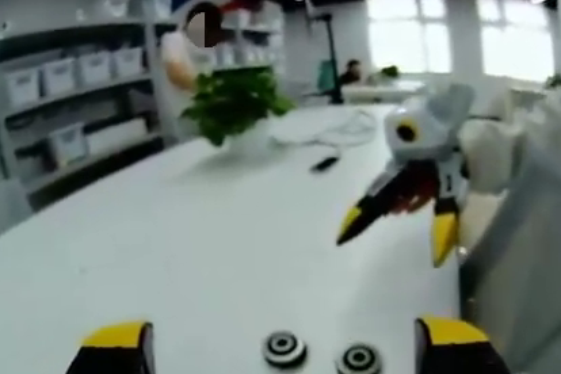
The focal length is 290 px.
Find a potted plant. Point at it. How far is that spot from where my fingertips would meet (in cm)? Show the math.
Where the fingertips would meet: pixel (286, 323), depth ~ 11.6 cm
Potted plant: pixel (233, 106), depth ~ 83.5 cm
Forward = object depth - fingertip depth = 83.5 - 11.6 = 71.9 cm
Right of the fingertips ~ -13.9 cm
Down from the fingertips ~ -30.7 cm
Distance = sqrt(forward**2 + right**2 + down**2) = sqrt(71.9**2 + (-13.9)**2 + (-30.7)**2) = 79.4 cm
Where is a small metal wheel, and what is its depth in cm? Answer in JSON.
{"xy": [285, 351], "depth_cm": 24.5}
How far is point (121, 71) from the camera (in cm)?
195.7
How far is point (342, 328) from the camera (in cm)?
28.4
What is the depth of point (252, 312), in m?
0.327
